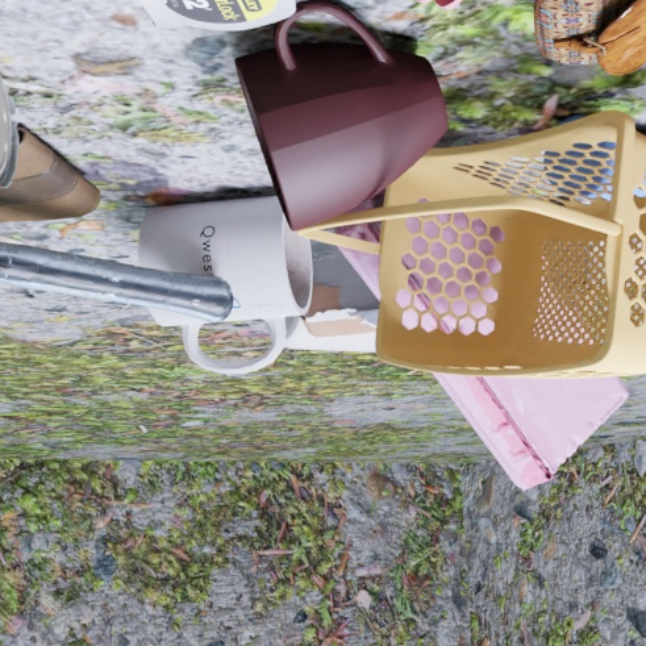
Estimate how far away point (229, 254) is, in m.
0.787
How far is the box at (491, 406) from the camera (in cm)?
79.1
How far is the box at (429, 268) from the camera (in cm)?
90.9
